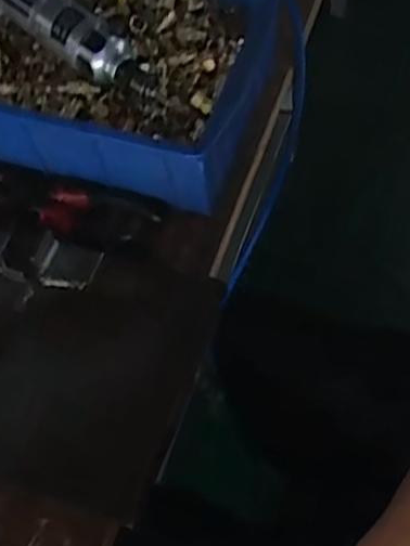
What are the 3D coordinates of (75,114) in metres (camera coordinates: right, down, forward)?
(-0.089, -0.111, 0.510)

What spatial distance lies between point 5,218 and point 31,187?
0.032 meters

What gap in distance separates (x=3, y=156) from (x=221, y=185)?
0.174 m

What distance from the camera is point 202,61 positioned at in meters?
0.532

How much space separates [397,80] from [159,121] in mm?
784

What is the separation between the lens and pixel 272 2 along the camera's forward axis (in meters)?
0.564

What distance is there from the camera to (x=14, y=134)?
0.533m

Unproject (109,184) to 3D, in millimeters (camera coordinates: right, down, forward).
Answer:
(-72, -66, 544)

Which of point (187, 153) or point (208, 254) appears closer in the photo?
point (187, 153)

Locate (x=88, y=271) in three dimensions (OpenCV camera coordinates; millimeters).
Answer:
(-83, 0, 508)

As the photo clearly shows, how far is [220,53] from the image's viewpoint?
55.3 centimetres

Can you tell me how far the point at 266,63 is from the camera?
1.916 feet

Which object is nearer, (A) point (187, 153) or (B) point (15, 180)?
(A) point (187, 153)

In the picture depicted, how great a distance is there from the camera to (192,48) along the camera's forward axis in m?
0.545

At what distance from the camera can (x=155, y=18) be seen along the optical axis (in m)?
0.560

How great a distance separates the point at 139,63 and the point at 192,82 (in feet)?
0.145

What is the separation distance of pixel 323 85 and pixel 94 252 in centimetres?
79.3

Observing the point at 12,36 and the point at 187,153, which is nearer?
the point at 187,153

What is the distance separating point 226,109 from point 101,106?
90 mm

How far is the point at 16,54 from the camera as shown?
543mm

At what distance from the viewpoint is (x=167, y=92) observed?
0.538 m
